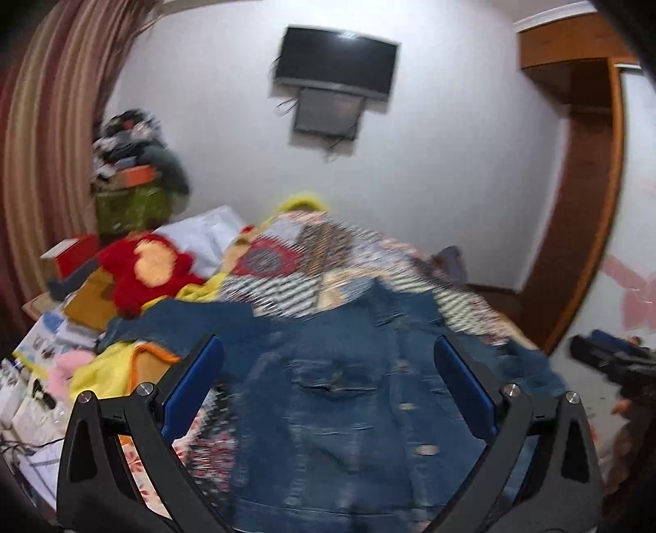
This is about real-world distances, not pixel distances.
direct distance the spot at pixel (333, 95)–the spot at pixel (425, 328)	56 inches.
closer to camera (the spot at pixel (129, 217) vs the spot at pixel (416, 124))	The spot at pixel (129, 217).
range to the spot at pixel (168, 83)	47 inches.
the spot at pixel (156, 85) observed depth	47 inches.
the spot at pixel (425, 328) vs the spot at pixel (414, 226) nearer camera	The spot at pixel (425, 328).
range to the spot at pixel (333, 95)	51 inches.
range the spot at pixel (156, 85) to the spot at pixel (168, 83)	4 inches.
the spot at pixel (129, 217) distance from the spot at pixel (414, 226)	76 inches.
